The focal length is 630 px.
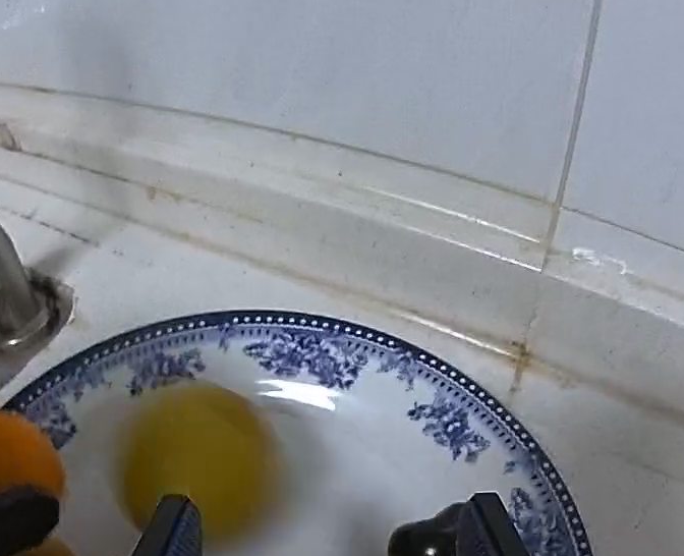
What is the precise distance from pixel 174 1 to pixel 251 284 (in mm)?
128

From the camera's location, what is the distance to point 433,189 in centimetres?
23.4

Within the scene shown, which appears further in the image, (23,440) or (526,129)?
(526,129)

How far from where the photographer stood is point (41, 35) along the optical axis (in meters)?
0.286

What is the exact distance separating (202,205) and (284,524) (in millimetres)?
156

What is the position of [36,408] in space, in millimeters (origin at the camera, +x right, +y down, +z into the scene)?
(-113, 46, 208)

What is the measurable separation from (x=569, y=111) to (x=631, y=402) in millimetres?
113

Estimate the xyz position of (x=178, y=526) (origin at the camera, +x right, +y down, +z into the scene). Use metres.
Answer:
(-0.029, 0.043, 0.102)

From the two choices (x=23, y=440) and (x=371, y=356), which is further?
(x=371, y=356)

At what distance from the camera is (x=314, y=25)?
0.706 feet

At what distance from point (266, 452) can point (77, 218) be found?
21.1 centimetres

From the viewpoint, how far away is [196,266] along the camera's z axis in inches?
11.26

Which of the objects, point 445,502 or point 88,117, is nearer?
point 445,502

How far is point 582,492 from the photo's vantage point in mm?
196

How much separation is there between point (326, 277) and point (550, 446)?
117 mm

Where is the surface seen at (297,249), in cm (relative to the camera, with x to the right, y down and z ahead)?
(-1.9, -1.2, 26.9)

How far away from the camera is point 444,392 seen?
0.213 m

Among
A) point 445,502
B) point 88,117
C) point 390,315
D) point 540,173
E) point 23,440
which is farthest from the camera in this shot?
point 88,117

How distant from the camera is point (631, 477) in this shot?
199 mm

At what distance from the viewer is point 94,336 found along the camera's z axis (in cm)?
25.5

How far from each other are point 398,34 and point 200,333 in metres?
0.131

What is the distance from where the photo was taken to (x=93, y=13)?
0.260 m

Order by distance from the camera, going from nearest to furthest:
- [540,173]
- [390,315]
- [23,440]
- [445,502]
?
[23,440]
[445,502]
[540,173]
[390,315]
